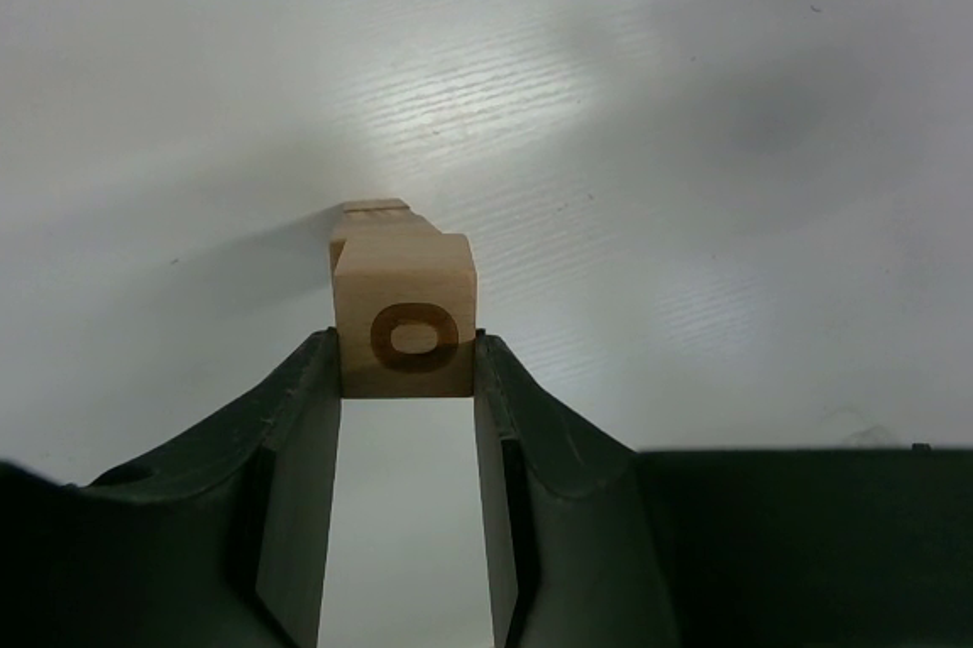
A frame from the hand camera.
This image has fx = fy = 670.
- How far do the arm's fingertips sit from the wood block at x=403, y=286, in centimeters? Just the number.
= 1.7
